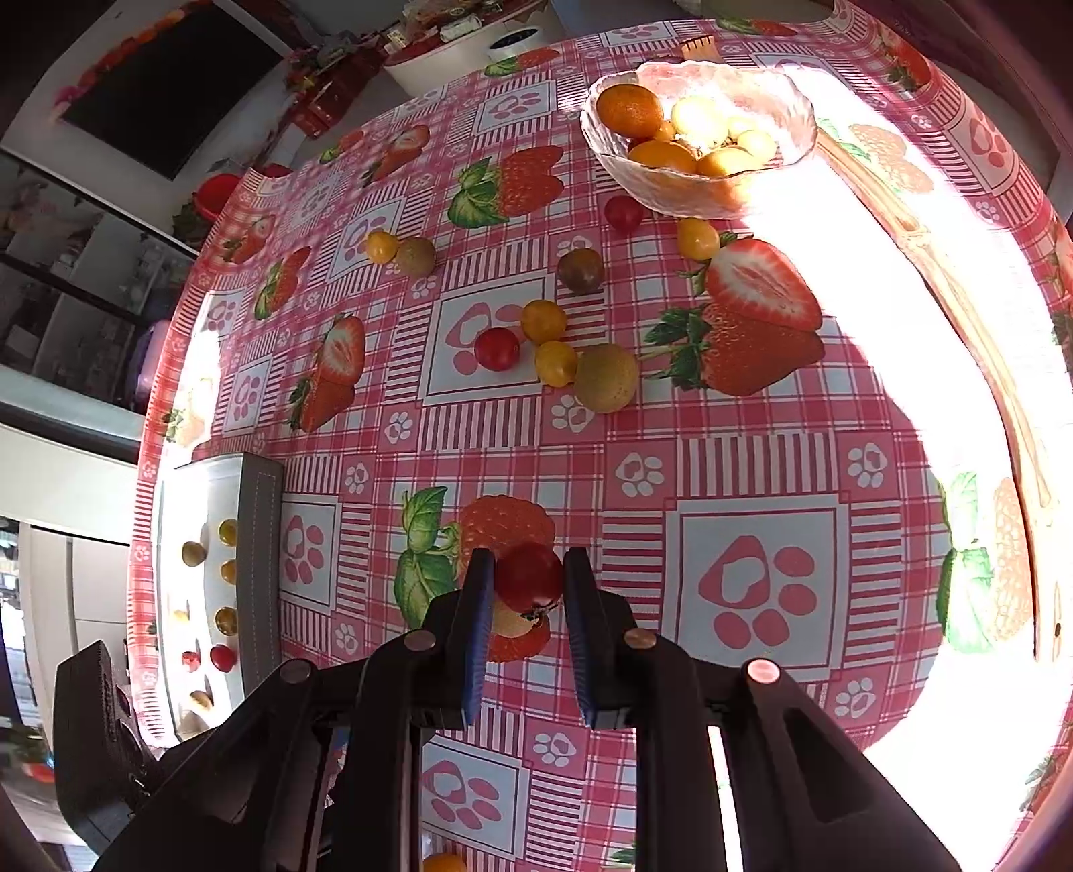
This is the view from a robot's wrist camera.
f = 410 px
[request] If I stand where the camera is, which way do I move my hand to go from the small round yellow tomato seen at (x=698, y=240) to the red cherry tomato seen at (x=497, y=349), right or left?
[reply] left
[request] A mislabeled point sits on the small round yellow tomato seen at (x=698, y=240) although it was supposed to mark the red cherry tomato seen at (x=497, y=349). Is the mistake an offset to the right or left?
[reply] right
